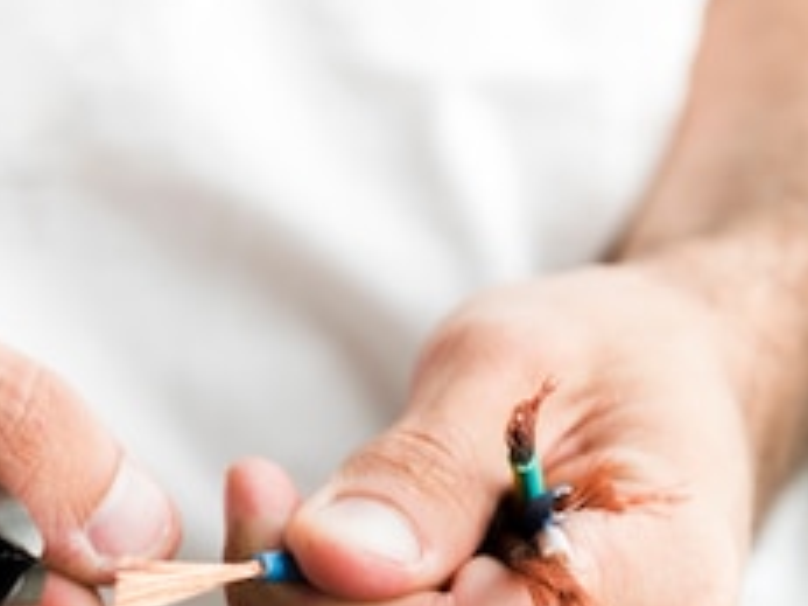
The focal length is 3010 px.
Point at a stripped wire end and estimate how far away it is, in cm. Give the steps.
Position in the image: (187, 579)
Opposite edges: (110, 597), (295, 562)
Span in the image = √((295 - 110)² + (597 - 562)²) = 188 px
True span ≈ 3.7 cm
Distance from the camera = focal length · true span / span in the image = 3010 · 3.7 / 188 = 59.2 cm
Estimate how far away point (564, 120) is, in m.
0.761
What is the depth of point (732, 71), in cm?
82.8
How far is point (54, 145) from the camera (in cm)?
71.8
